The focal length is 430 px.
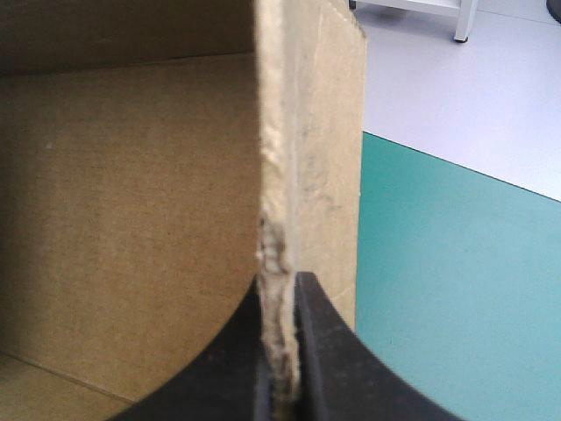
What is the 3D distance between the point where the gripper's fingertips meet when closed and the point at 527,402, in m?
0.39

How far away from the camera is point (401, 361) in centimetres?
43.6

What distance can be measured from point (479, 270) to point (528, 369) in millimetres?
107

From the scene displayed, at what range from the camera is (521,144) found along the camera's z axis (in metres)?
1.58

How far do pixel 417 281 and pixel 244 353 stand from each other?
1.451 ft

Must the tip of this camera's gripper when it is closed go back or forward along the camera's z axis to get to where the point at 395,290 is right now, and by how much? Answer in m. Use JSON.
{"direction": "forward", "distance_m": 0.360}

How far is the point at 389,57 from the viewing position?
2.00 metres

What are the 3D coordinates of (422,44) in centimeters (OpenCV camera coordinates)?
(66.8, -68.0, 203.2)

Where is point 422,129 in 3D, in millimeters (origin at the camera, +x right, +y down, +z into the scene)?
(560, -239, 1707)

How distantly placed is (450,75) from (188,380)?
2.02 metres

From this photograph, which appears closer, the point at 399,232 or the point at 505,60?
the point at 399,232

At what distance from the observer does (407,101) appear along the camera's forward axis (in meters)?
1.82

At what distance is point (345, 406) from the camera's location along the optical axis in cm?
6.2

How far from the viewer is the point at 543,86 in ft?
5.66

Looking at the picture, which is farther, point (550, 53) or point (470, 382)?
point (550, 53)

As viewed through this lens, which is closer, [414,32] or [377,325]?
[377,325]

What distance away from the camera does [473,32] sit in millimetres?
2024

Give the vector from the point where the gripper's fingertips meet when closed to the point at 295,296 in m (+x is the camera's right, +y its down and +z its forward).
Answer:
(0.002, -0.007, -0.020)

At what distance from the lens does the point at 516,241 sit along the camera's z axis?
0.50 m

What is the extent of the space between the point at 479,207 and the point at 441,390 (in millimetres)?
224

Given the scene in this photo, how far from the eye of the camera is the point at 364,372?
73 mm

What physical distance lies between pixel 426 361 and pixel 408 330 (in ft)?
0.11

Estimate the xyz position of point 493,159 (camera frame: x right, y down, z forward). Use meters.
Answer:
(0.767, -0.111, 1.562)

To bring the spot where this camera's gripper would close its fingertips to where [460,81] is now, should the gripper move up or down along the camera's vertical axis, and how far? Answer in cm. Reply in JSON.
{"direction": "up", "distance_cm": 49.1}
